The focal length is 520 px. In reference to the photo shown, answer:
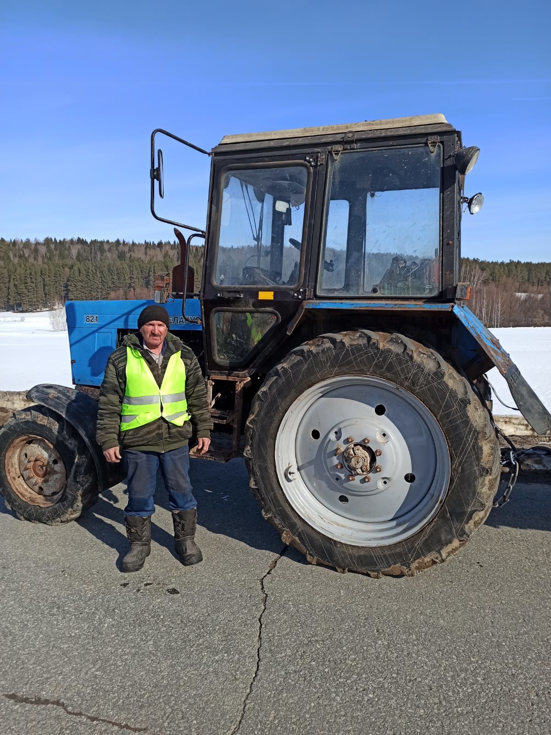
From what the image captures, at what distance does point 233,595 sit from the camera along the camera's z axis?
9.08ft

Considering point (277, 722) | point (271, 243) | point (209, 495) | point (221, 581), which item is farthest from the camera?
point (209, 495)

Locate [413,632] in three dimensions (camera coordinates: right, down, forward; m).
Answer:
(0.65, 1.25, 2.45)

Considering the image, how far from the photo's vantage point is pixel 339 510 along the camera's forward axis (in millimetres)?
3115

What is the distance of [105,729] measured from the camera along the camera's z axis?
75.5 inches

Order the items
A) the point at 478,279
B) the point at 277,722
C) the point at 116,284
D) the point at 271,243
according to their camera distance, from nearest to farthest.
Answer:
1. the point at 277,722
2. the point at 271,243
3. the point at 478,279
4. the point at 116,284

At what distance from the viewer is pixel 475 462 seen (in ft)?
8.84

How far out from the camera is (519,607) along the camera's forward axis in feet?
8.63

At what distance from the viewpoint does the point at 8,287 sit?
71125 millimetres

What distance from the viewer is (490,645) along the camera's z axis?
7.73 ft

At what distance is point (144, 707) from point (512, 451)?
240 cm

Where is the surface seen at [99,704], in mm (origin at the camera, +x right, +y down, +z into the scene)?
(-691, 1321, 2035)

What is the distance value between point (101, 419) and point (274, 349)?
1.16 metres

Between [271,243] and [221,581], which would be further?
[271,243]

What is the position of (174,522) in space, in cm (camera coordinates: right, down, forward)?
(-62, 95, 320)

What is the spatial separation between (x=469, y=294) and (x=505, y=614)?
68.5 inches

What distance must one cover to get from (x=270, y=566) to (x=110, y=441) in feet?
3.94

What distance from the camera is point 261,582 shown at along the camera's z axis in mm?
2883

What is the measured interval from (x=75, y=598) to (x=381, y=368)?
2055mm

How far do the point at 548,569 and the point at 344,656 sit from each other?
145 cm

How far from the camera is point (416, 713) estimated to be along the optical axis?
198 cm

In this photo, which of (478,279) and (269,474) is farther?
(478,279)

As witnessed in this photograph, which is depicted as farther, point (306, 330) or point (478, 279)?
point (478, 279)
